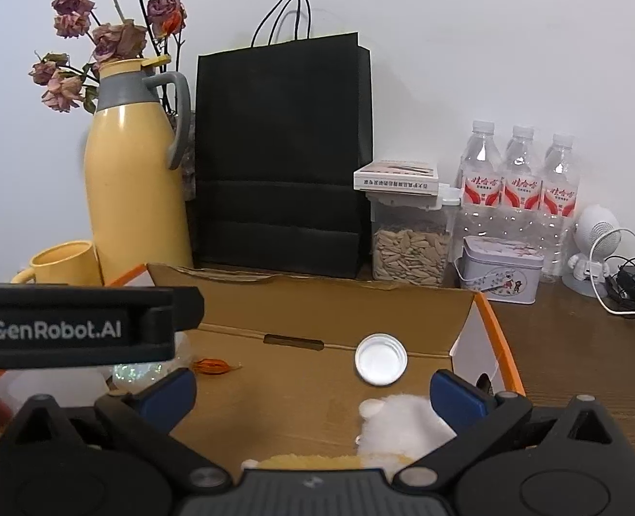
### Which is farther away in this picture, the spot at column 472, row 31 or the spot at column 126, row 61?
The spot at column 472, row 31

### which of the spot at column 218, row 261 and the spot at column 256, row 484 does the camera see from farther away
The spot at column 218, row 261

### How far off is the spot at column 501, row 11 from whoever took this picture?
Around 39.8cm

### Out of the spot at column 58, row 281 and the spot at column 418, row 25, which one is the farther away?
The spot at column 418, row 25

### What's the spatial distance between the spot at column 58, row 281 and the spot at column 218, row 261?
Around 25.1cm

